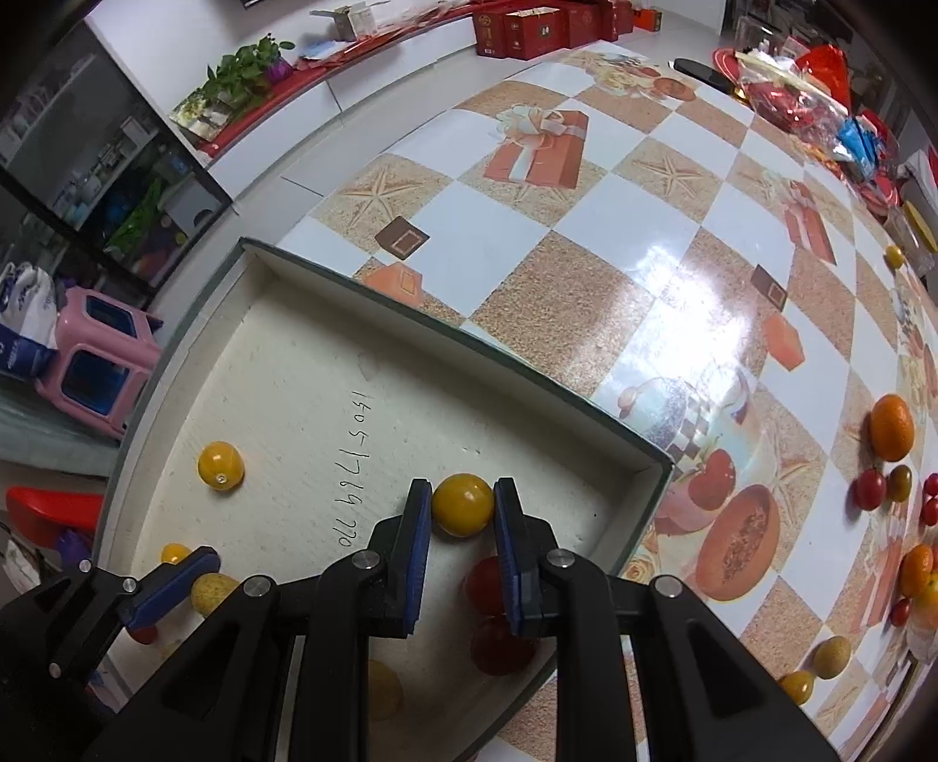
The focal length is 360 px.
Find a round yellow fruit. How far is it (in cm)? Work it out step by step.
Location: (464, 501)
Opposite edges: (462, 473), (462, 537)
Size in pixels = 537 − 473 = 64 px
Actual size ≈ 2.2 cm
Distance from the camera = focal length × actual size ÷ size in pixels = 360 × 2.2 ÷ 64 = 12.4 cm
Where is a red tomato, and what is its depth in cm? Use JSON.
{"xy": [483, 583], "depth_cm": 10.8}
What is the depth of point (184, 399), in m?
0.16
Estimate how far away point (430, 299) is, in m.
0.16
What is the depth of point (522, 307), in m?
0.15
